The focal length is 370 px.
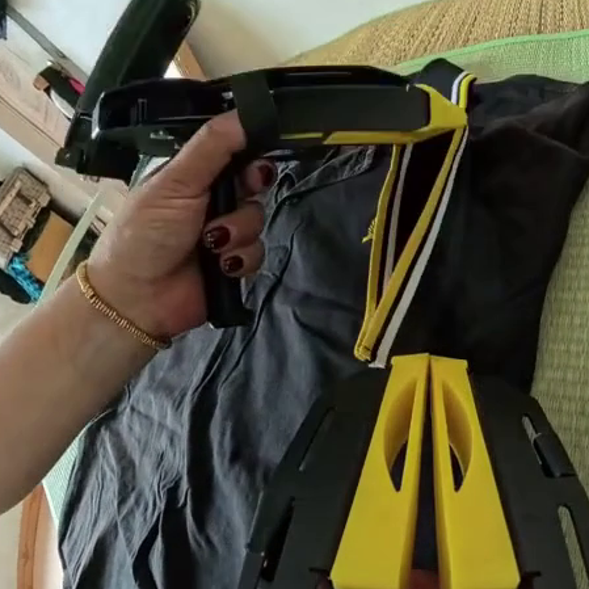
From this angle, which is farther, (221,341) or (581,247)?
(221,341)

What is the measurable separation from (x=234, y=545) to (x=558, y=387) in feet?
0.954

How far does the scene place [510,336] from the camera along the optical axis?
203 mm

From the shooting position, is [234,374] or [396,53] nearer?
[234,374]

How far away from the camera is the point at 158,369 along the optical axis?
21.47 inches

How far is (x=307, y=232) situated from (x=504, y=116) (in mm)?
250

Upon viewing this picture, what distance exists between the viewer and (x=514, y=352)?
7.81 inches

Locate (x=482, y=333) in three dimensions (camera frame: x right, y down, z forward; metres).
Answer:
(0.120, 0.023, 0.214)

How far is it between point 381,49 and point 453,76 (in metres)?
0.367

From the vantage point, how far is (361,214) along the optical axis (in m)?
0.388

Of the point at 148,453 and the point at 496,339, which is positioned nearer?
the point at 496,339

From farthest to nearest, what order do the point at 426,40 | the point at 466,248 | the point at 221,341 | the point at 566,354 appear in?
1. the point at 426,40
2. the point at 221,341
3. the point at 466,248
4. the point at 566,354

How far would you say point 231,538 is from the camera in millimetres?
282

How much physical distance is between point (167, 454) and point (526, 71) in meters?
0.641

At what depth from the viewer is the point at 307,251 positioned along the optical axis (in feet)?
1.321

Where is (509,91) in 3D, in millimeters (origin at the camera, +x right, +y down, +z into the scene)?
(226, -252, 352)

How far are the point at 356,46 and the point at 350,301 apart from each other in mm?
745

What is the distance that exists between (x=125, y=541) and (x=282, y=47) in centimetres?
122.7

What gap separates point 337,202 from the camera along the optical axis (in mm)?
427

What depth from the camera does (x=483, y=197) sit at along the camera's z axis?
0.892ft

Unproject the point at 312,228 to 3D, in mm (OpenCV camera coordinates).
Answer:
(19, -74, 423)

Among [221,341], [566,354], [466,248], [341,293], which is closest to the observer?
[566,354]

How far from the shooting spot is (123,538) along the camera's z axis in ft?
1.252
